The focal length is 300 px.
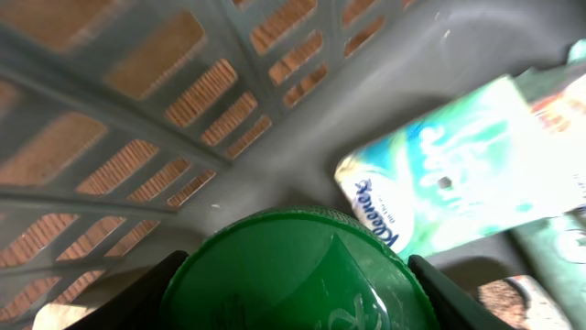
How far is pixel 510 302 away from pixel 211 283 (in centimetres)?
11.8

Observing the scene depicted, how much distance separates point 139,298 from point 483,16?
0.193 meters

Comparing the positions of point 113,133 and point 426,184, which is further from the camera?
point 426,184

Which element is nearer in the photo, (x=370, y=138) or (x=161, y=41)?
(x=161, y=41)

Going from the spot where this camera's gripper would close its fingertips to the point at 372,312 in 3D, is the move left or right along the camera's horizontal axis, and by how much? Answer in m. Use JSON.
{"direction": "right", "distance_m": 0.018}

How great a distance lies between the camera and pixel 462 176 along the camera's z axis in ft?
0.351

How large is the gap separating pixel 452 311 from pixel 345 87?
116mm

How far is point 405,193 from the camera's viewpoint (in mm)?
116

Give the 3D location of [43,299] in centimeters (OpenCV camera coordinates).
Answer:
(-10.5, 5.6, 12.4)

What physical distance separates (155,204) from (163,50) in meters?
0.075

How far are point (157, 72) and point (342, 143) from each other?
3.95 inches

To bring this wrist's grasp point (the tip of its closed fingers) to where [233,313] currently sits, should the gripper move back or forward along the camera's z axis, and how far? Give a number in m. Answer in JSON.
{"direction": "back", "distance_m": 0.028}

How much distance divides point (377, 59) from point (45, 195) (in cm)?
14.7

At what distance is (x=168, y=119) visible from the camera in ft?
0.301

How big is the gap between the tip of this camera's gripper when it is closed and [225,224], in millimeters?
71

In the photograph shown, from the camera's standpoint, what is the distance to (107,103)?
0.237ft

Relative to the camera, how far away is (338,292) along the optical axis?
0.219ft

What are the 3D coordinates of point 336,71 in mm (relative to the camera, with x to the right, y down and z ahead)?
(20, -45, 143)

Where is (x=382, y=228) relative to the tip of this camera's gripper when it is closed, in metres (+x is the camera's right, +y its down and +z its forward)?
(0.036, -0.009, 0.024)

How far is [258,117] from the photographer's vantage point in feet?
0.418

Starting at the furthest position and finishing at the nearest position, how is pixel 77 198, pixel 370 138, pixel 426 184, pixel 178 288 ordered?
1. pixel 370 138
2. pixel 426 184
3. pixel 77 198
4. pixel 178 288

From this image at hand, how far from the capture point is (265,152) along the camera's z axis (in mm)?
150

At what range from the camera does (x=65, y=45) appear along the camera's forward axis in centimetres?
5.6

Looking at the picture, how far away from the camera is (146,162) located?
10.0cm

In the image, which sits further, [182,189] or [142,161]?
[182,189]

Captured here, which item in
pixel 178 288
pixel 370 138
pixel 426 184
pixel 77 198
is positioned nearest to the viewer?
pixel 178 288

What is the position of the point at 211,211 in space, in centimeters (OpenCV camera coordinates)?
(-4.3, 2.3, 15.5)
